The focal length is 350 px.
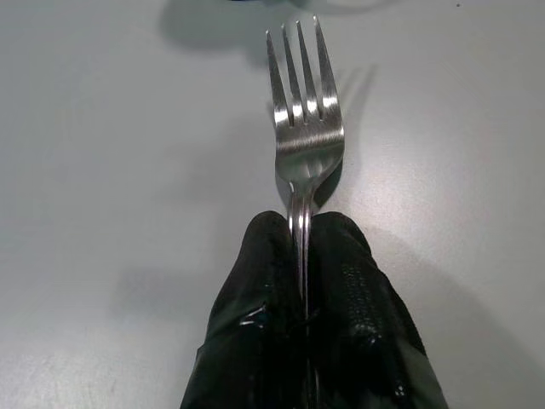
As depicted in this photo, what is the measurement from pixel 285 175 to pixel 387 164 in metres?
0.04

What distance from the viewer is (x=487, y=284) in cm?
9.7

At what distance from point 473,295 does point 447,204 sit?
0.092 feet

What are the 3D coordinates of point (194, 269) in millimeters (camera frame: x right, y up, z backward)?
(-26, -22, -113)

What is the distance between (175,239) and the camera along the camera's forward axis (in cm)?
11.8

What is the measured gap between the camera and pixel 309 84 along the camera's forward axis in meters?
0.12

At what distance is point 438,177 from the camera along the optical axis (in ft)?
0.37

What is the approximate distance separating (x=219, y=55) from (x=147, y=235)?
0.08 metres

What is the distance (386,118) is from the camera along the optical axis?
0.12 metres

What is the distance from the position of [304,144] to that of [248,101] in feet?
0.12

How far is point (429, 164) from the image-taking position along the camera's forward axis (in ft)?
0.38

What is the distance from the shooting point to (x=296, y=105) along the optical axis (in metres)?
0.12

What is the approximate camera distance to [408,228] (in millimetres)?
107

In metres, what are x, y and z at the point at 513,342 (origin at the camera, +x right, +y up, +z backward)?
(0.063, -0.037, -0.090)

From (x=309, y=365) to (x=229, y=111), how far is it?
0.10 m

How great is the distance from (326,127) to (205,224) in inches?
2.08

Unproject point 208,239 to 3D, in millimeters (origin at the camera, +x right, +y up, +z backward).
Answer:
(-22, -13, -117)

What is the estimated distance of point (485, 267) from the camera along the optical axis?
0.323 feet
